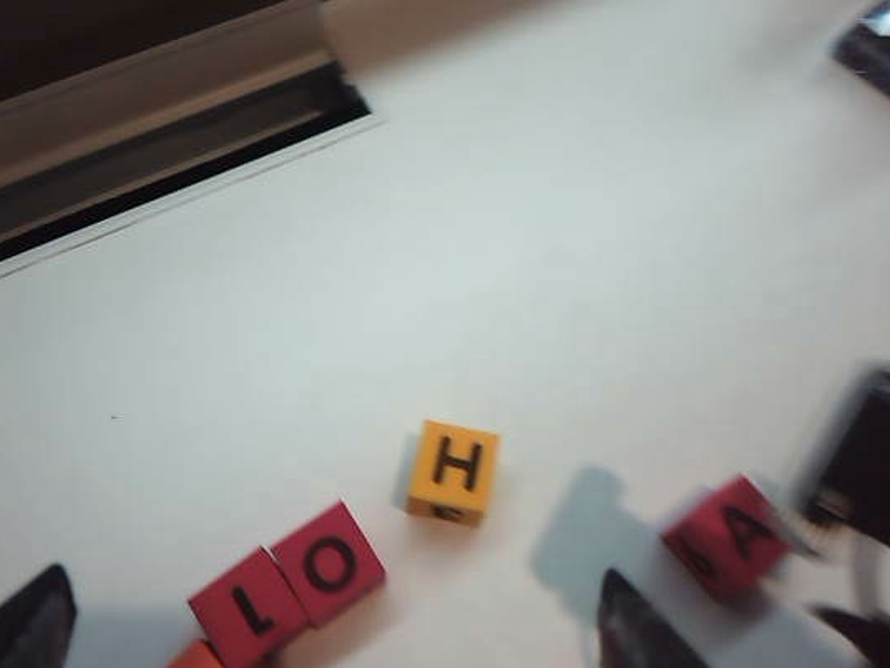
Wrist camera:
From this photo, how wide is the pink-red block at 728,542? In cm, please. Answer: 6.5 centimeters
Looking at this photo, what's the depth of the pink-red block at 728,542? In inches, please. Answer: 17.8 inches
